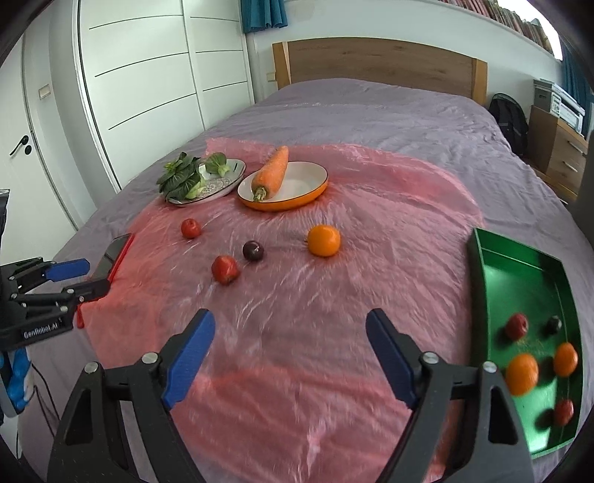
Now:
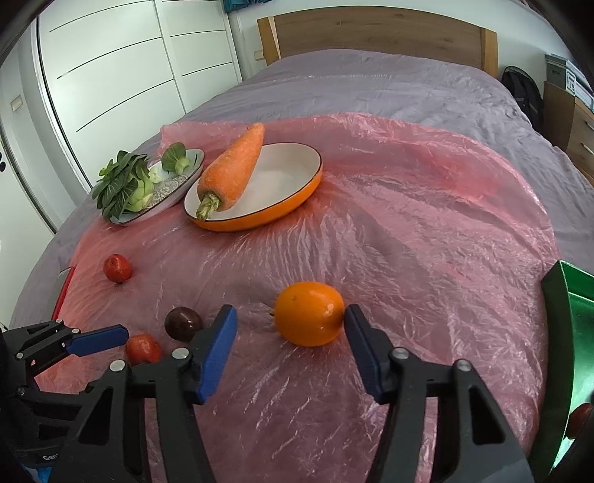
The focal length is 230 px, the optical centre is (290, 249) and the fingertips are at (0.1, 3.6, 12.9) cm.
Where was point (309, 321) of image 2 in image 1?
[323, 242]
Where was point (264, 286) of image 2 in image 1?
[299, 232]
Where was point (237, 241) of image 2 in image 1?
[278, 215]
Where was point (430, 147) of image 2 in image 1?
[394, 168]
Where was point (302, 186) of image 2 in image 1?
[316, 187]
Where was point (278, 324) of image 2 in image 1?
[307, 245]
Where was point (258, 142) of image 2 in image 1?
[286, 159]
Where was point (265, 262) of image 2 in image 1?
[298, 223]
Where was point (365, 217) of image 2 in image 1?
[352, 204]
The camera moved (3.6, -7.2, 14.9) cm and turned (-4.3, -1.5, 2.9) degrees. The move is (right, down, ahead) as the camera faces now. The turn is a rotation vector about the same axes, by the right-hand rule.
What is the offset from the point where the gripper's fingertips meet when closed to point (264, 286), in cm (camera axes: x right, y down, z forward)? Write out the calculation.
In image 1: (299, 232)
Lens distortion: small
With the camera's turn undone = (299, 232) rotated by (4.3, 1.5, -2.9) degrees = (304, 214)
Parallax in y = 214 − 286 = -72 px
Pixels from centre = 214 − 249 = -35 px
Depth = (focal length × move down − pixels from centre × move ahead) / parallax = (230 × (-7.2) − (-35) × 14.9) / (-72) = (-1656 − (-521.5)) / (-72) = -1134.5 / (-72) = 15.8 cm
Right of the camera = (x − centre x) × depth / focal length = (264 − 290) × 15.8 / 230 = -1.8 cm
Down from the camera = (y − centre y) × depth / focal length = (286 − 249) × 15.8 / 230 = 2.5 cm
Offset = (right, down, depth) − fingertips = (-1.8, 2.5, 15.8) − (0.1, 3.6, 12.9) = (-1.9, -1.1, 2.9) cm
Is that point where the fingertips would close? no
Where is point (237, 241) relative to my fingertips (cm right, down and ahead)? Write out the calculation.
In image 1: (278, 215)
Lens distortion: small
With the camera's turn undone = (278, 215) rotated by (4.3, 1.5, -2.9) degrees = (282, 198)
Parallax in x = 282 − 237 = 45 px
Pixels from centre = 282 − 290 = -8 px
Depth = (focal length × move right − pixels from centre × move ahead) / parallax = (230 × 3.6 − (-8) × 14.9) / 45 = (828 − (-119.2)) / 45 = 947.2 / 45 = 21.0 cm
Right of the camera = (x − centre x) × depth / focal length = (237 − 290) × 21.0 / 230 = -4.8 cm
Down from the camera = (y − centre y) × depth / focal length = (241 − 249) × 21.0 / 230 = -0.7 cm
Offset = (right, down, depth) − fingertips = (-4.8, -0.7, 21.0) − (0.1, 3.6, 12.9) = (-4.9, -4.3, 8.1) cm
Is that point where the fingertips would close? no
